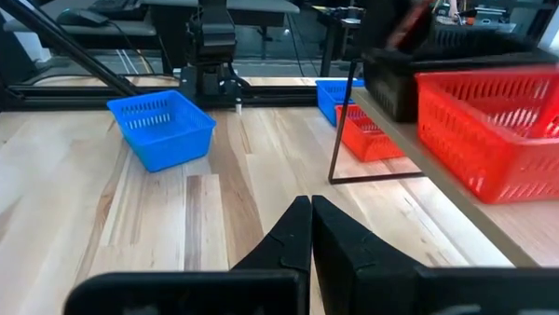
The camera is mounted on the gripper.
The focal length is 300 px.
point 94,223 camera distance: 0.342 metres
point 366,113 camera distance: 0.329 metres
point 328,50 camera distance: 2.518 metres
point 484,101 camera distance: 0.259 metres
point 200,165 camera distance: 0.450 metres
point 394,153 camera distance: 0.495 metres
